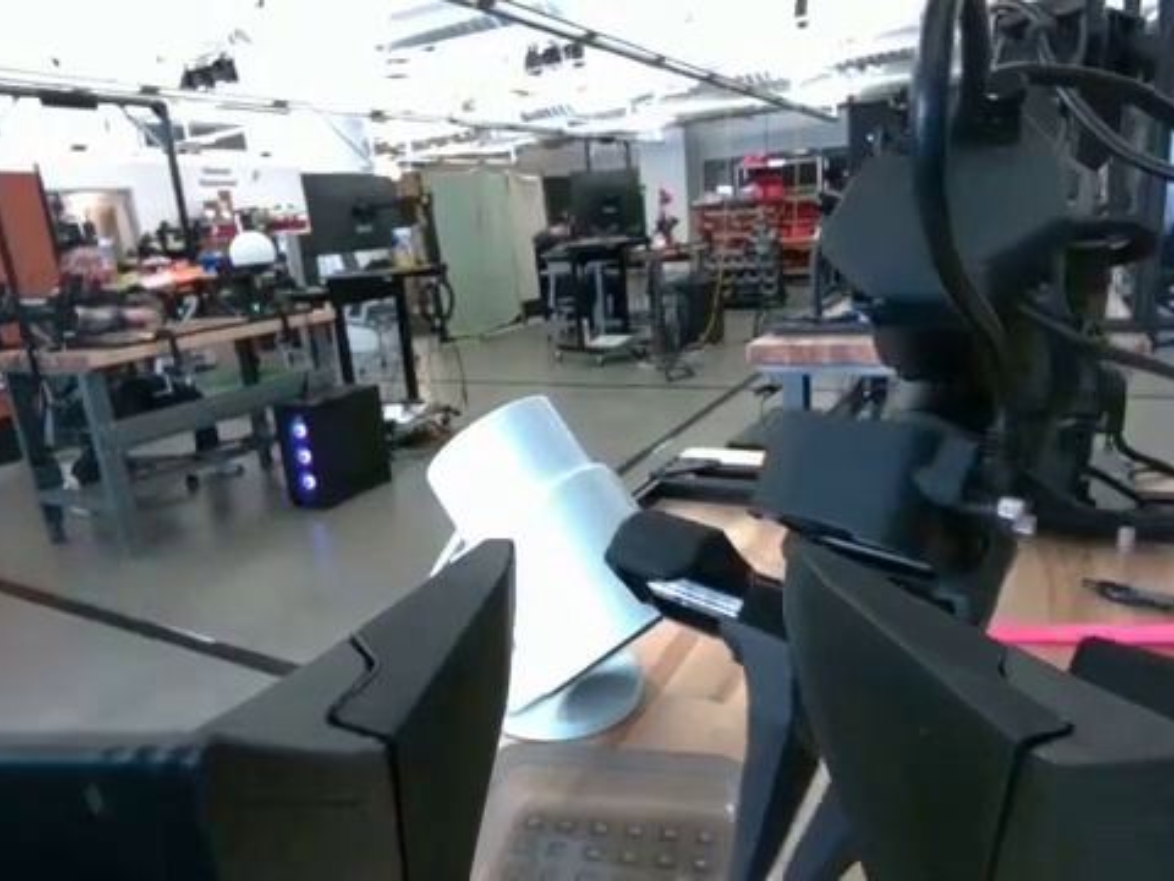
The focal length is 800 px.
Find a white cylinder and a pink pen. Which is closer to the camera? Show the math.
White cylinder: pixel (497, 466), depth: about 44.6 cm
Pink pen: pixel (1170, 635), depth: about 50.1 cm
Comparison: 44.6 < 50.1
Closer: white cylinder
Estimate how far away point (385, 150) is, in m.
6.085
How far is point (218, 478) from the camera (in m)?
4.563
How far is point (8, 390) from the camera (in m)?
3.650
